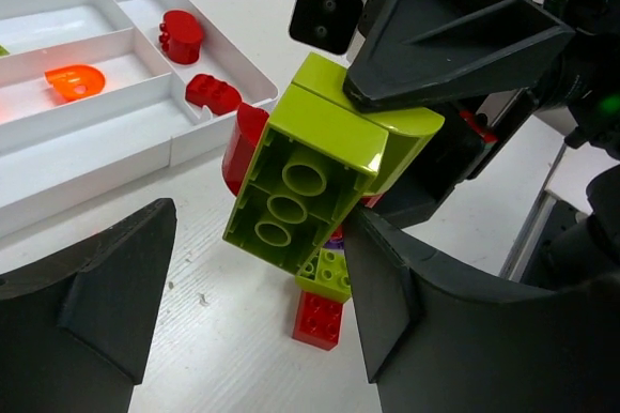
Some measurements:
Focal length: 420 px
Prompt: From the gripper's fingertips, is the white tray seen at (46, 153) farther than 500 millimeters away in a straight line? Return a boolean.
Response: False

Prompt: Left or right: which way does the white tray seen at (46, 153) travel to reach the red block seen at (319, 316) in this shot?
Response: Right

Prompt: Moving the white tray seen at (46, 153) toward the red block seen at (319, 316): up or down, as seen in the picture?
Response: Down

